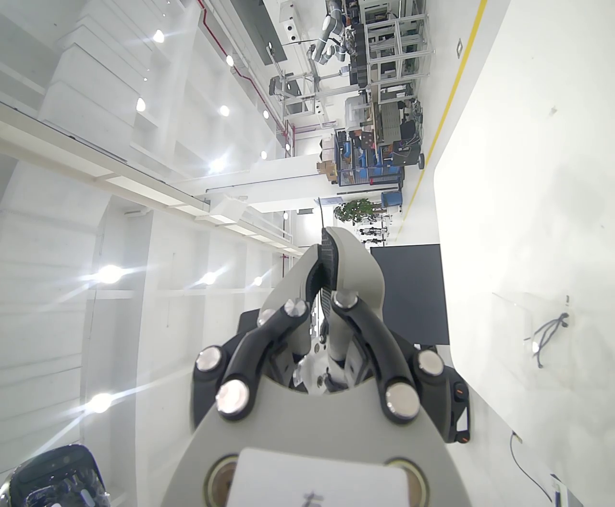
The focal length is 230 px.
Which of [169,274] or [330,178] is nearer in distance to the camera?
[169,274]

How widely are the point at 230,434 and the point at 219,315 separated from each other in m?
4.614

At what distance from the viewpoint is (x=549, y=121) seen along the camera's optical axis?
24.6 centimetres

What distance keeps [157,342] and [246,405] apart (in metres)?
3.967

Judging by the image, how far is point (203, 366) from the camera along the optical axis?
0.066 m

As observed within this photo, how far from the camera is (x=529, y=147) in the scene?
0.286 meters

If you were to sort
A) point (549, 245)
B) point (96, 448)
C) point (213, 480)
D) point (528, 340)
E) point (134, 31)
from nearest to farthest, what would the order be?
point (213, 480) < point (549, 245) < point (528, 340) < point (96, 448) < point (134, 31)

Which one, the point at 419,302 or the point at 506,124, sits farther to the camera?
the point at 419,302

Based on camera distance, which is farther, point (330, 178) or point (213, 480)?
point (330, 178)

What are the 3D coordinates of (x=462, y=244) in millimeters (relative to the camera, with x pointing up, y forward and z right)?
(-9, 535, 331)

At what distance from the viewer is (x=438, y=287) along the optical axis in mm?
1690

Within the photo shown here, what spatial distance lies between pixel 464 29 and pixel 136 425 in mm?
5516

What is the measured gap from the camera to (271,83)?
195.67 inches

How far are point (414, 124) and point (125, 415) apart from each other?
5937 mm

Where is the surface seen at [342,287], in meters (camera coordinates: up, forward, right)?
(-0.020, 0.098, 0.010)

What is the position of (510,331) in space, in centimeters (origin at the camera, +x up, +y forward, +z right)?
(-14.3, 35.2, 29.6)

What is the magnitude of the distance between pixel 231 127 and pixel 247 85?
1.126 m

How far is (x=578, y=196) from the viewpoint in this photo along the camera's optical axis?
8.55 inches

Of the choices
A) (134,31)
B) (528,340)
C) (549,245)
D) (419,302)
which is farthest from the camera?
(134,31)

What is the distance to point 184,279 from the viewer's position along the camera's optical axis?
137.47 inches

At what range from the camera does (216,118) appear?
4.037 m

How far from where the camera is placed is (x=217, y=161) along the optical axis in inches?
164.31

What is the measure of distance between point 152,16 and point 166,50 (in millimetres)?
434
